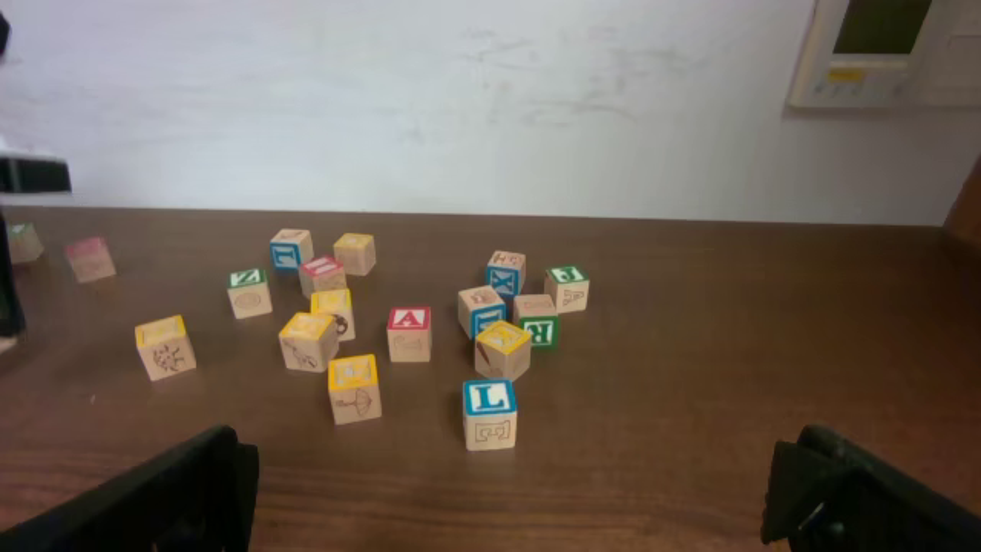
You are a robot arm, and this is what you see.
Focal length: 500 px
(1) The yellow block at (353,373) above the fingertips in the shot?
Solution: yes
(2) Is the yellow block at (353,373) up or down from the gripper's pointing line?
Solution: down
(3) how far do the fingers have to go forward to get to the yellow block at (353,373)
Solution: 193 mm
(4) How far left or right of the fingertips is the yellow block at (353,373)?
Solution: left: 87 mm
